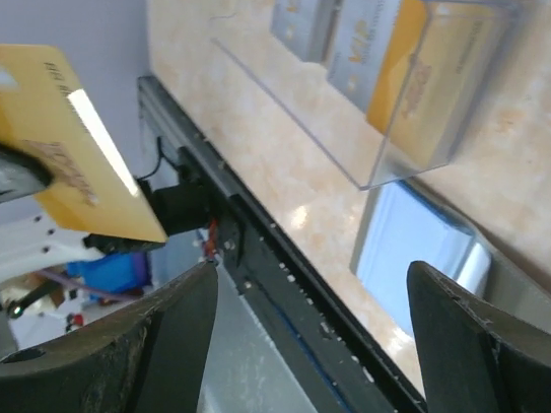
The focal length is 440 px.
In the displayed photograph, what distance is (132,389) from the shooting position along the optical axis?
8.4cm

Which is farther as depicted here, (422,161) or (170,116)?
(170,116)

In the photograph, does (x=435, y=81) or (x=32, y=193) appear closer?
(x=32, y=193)

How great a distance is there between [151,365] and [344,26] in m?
0.250

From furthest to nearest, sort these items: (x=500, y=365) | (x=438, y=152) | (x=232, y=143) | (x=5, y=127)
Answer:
(x=232, y=143), (x=438, y=152), (x=5, y=127), (x=500, y=365)

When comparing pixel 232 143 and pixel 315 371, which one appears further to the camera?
pixel 232 143

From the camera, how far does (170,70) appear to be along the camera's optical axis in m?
0.628

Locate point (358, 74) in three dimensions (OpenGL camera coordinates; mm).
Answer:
(53, 84, -276)

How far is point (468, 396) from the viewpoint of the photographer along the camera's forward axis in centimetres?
8.6

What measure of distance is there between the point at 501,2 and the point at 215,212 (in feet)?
1.420

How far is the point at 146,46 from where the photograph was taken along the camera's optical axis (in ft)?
2.485

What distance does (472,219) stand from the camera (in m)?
0.238

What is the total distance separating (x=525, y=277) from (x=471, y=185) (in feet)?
0.188

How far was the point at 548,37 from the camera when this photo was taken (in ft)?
0.590

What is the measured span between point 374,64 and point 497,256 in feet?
0.432

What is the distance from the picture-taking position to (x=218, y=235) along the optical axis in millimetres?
584

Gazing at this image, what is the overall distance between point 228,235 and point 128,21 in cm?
41.0

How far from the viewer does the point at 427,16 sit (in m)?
0.201

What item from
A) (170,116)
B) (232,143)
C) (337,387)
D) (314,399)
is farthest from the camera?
(170,116)

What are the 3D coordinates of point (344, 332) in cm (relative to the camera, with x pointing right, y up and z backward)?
(6.3, -11.4, -39.1)

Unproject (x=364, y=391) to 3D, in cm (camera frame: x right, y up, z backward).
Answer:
(7.9, -16.2, -37.7)

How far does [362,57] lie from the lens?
10.63 inches
